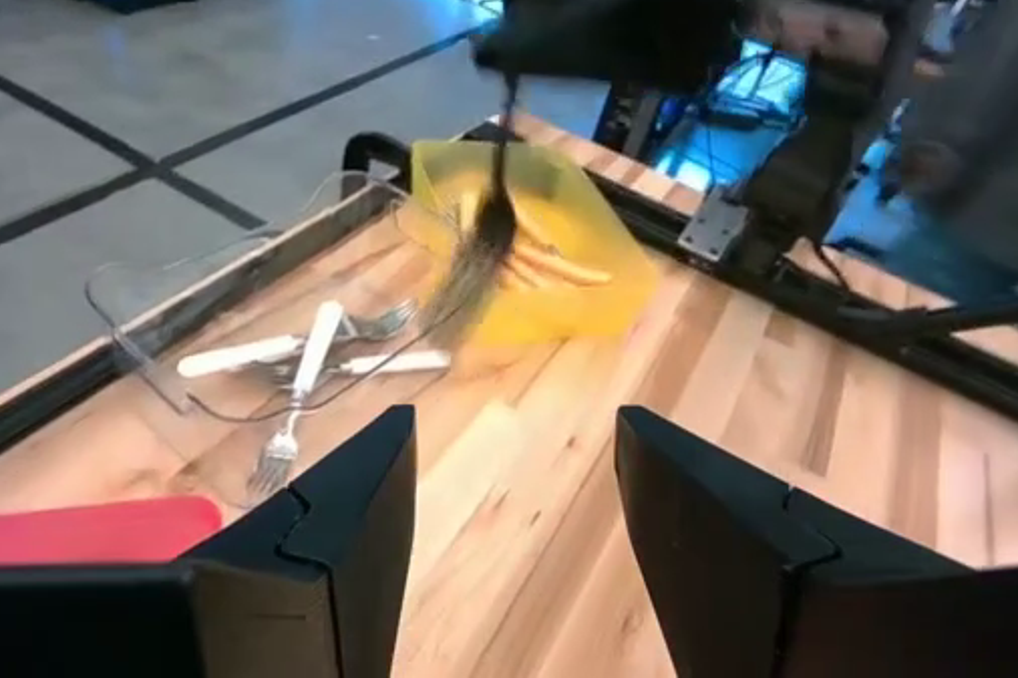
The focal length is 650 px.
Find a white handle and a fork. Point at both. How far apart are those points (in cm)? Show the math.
White handle: at (224, 359), depth ~ 50.3 cm
Fork: at (278, 455), depth ~ 46.2 cm
Gap across the image ~ 8.5 cm
Depth gap = 50.3 - 46.2 = 4.1 cm
Total distance = sqrt(gap across the image**2 + depth gap**2) = sqrt(8.5**2 + 4.1**2) = 9.4 cm
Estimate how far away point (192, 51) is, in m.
2.858
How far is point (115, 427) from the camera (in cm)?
45.5
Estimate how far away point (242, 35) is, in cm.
308.2
